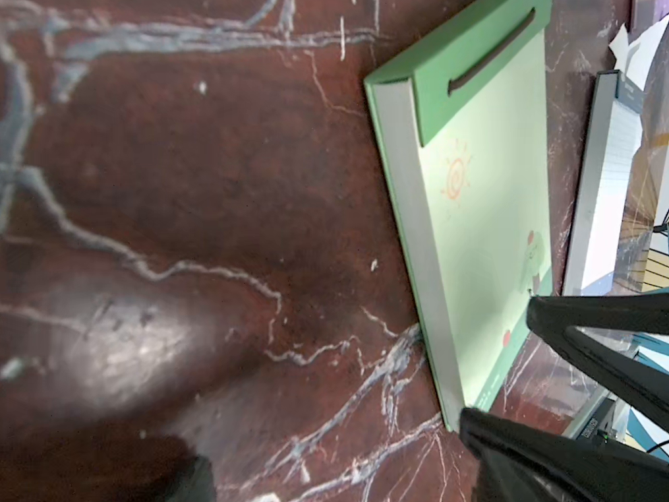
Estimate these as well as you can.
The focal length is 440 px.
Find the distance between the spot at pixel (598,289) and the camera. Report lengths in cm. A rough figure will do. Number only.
32
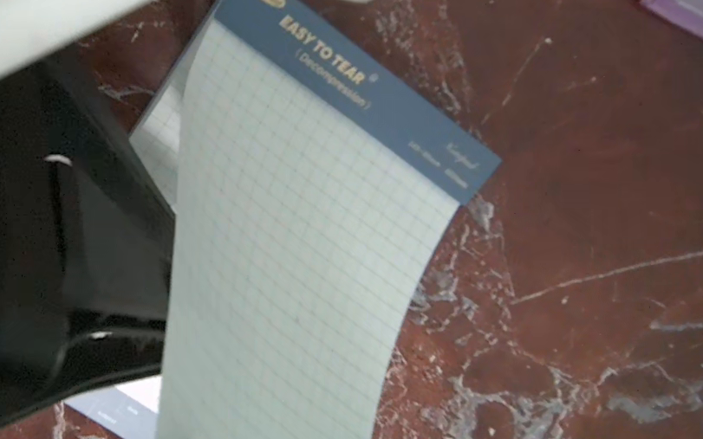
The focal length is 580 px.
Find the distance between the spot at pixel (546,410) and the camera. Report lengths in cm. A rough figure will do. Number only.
25
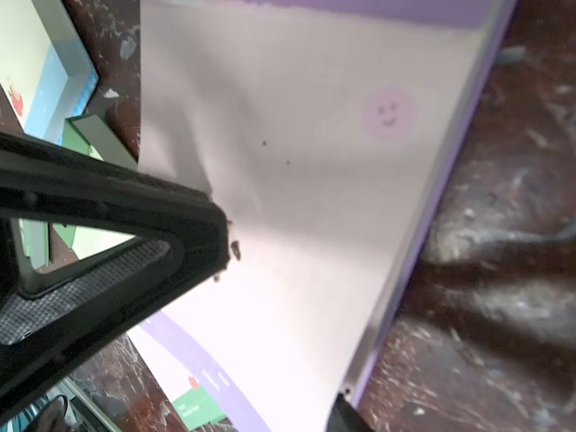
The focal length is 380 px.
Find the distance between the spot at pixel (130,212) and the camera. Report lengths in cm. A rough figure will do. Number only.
8
